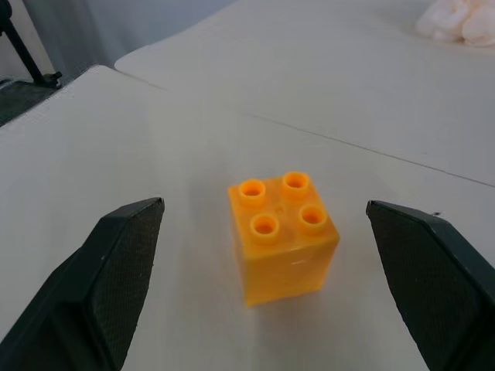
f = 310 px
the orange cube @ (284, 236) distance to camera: 11 centimetres.
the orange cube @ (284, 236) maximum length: 5 centimetres.
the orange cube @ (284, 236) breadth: 3 centimetres.
